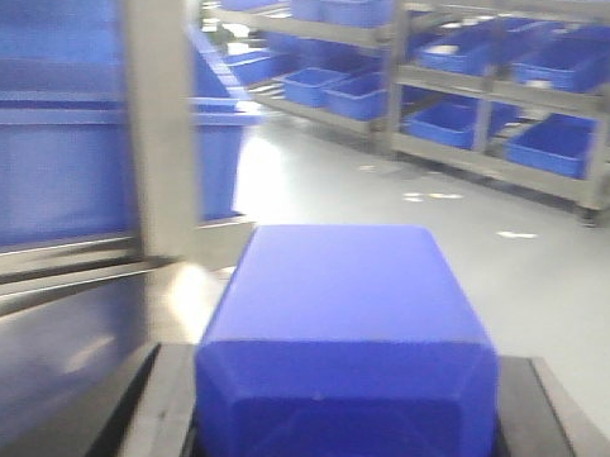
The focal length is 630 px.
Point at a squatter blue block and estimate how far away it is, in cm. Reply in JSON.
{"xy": [347, 361], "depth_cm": 8.6}
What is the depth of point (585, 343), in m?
2.051
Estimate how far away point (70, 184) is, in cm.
70.8
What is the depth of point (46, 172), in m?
0.689
